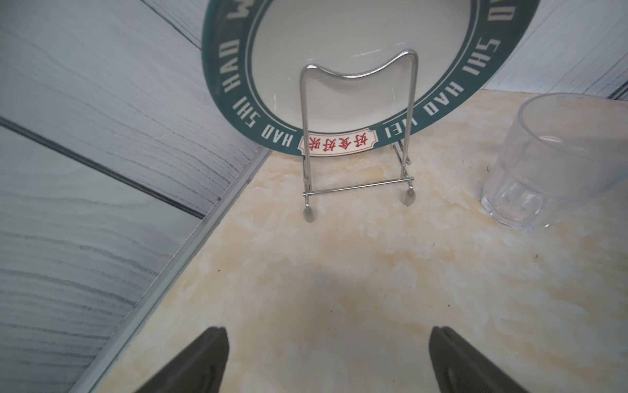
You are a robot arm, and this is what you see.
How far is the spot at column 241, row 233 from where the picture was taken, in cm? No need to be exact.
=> 24 cm
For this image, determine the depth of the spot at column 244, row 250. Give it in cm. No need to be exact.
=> 23 cm
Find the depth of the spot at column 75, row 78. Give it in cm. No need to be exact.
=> 18 cm
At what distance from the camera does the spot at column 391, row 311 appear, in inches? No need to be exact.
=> 7 in
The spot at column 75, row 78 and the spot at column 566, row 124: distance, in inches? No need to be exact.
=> 16 in
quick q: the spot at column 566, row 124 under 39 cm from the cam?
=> Yes
